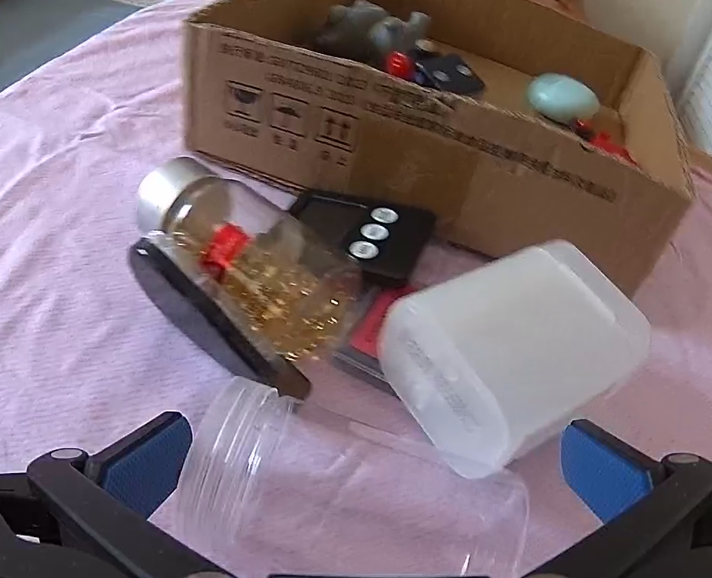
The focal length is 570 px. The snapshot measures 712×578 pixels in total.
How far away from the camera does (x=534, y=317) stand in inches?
7.35

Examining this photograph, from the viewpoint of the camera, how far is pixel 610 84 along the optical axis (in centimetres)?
41.6

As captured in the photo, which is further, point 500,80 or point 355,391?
point 500,80

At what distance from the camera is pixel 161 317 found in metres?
0.223

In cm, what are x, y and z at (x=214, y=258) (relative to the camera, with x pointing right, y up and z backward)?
(-5.1, 1.1, -20.2)

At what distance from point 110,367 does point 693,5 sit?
138.4cm

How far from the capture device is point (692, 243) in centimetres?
33.6

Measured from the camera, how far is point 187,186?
0.218 m

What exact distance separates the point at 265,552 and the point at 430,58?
247 millimetres

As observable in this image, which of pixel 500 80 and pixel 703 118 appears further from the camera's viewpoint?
pixel 703 118

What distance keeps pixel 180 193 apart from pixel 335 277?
71 mm

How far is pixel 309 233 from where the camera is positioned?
0.687 ft

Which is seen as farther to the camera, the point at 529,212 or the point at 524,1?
the point at 524,1

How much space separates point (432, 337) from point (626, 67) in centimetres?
35.3

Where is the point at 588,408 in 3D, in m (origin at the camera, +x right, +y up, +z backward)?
(0.082, -0.042, -0.189)

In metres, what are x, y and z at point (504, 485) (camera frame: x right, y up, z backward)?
(0.054, -0.072, -0.198)

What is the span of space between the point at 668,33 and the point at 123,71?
4.109ft

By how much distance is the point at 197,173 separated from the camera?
22.4 cm

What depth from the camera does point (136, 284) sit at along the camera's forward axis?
0.233 meters

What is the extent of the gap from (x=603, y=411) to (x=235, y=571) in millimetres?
163

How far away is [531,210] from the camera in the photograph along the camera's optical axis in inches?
9.84

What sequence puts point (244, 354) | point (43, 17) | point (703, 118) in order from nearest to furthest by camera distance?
1. point (244, 354)
2. point (43, 17)
3. point (703, 118)

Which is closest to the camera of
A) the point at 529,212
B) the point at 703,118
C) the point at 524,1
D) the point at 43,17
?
the point at 529,212
